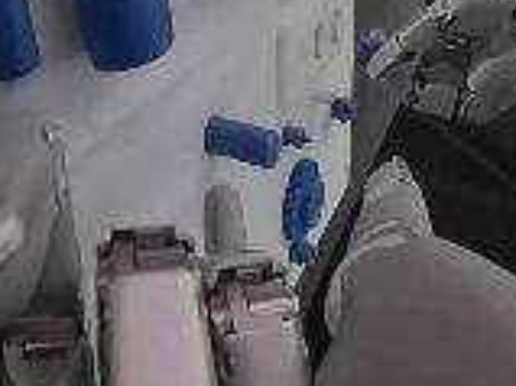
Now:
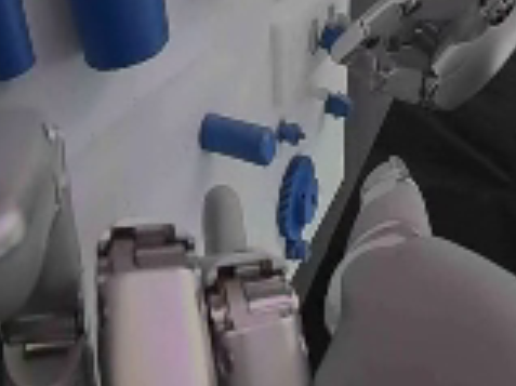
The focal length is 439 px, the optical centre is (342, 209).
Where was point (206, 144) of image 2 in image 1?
[210, 147]
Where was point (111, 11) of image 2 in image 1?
[116, 13]
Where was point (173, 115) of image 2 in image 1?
[178, 117]
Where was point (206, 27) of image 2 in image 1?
[211, 30]
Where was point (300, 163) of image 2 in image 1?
[305, 167]
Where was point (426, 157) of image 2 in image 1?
[433, 161]
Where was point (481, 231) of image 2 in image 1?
[488, 237]
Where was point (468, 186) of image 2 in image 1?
[475, 191]
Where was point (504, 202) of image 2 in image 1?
[510, 208]
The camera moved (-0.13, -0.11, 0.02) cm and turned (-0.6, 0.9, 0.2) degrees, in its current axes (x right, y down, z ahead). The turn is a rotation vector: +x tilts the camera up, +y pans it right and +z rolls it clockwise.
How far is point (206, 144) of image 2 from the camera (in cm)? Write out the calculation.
Match in image 1: (210, 147)
Lens distortion: too large to triangulate
Depth ≈ 20.7 cm
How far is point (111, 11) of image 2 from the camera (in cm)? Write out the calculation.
Match in image 1: (116, 13)
Lens distortion: too large to triangulate
Depth ≈ 12.1 cm
